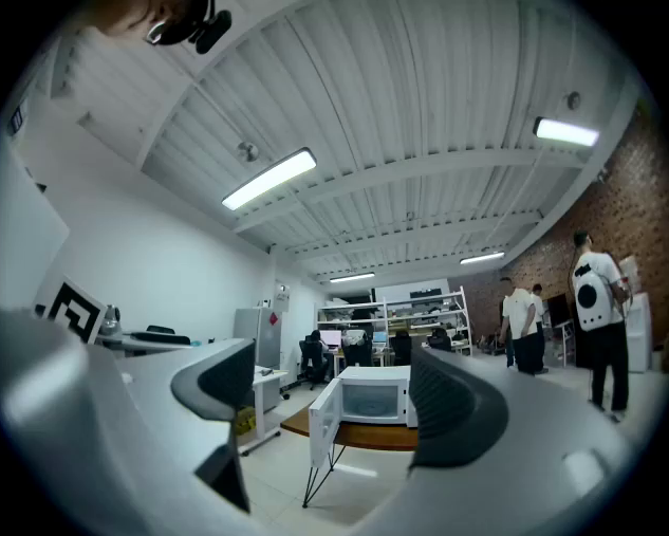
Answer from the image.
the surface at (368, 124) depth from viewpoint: 4.6ft
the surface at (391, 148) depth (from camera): 5.4ft
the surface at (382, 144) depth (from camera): 5.3ft
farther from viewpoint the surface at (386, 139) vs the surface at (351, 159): the surface at (351, 159)
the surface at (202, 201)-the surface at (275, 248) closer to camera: the surface at (202, 201)
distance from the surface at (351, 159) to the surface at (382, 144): 1.4ft
